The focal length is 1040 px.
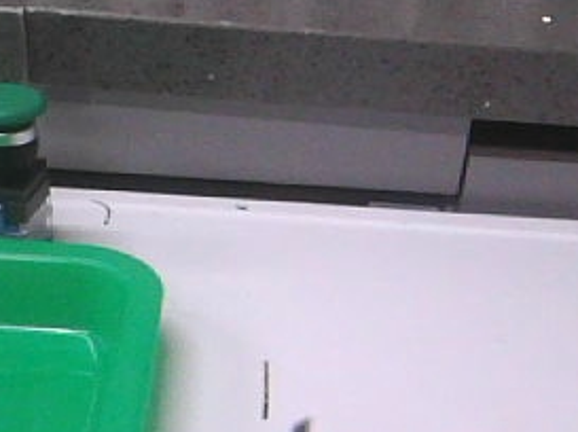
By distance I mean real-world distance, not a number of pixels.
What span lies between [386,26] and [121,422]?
272 millimetres

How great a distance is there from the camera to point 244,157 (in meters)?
0.557

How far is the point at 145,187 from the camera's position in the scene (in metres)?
0.565

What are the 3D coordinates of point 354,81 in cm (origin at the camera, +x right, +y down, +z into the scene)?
(3.3, -6.7, 52.2)

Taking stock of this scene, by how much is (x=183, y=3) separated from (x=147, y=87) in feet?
0.161

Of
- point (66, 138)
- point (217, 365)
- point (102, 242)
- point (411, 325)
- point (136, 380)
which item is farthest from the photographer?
point (66, 138)

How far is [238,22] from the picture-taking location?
1.688ft

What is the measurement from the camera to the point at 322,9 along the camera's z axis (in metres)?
0.551

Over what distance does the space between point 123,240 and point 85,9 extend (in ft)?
0.374

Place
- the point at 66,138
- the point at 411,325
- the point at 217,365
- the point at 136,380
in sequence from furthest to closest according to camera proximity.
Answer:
the point at 66,138
the point at 411,325
the point at 217,365
the point at 136,380

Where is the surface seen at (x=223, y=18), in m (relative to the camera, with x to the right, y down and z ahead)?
(-0.033, -0.098, 0.519)

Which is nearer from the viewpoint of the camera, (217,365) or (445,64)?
(217,365)

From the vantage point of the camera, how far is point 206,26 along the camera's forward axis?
51.0cm

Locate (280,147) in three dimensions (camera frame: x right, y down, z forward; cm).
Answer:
(-0.5, -3.6, 55.3)

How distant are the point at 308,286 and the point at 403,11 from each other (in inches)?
6.64

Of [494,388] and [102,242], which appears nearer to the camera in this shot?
[494,388]

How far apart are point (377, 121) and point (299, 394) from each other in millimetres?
187

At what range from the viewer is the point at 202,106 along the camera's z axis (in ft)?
1.769

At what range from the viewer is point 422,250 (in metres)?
0.523

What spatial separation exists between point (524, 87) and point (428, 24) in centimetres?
5.8

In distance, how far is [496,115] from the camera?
530mm

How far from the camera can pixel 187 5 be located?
0.534 m

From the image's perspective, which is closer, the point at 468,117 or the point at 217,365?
the point at 217,365
